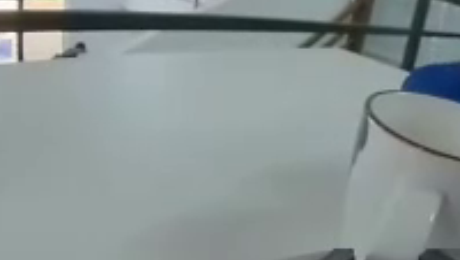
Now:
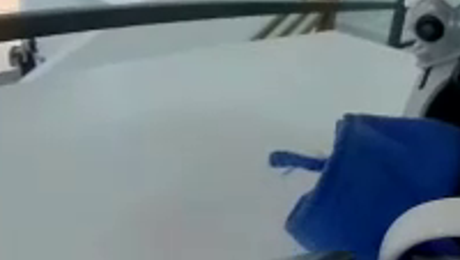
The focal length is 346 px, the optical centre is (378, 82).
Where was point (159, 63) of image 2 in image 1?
[181, 58]
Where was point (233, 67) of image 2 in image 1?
[240, 66]
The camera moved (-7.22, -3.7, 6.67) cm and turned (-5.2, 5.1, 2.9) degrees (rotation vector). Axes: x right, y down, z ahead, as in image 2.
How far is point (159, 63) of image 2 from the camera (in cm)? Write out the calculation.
Same point in image 1: (181, 58)
Lens distortion: too large to triangulate
Depth ≈ 34.6 cm
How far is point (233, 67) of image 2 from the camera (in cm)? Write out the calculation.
Same point in image 1: (240, 66)
Lens distortion: too large to triangulate
Depth ≈ 38.7 cm
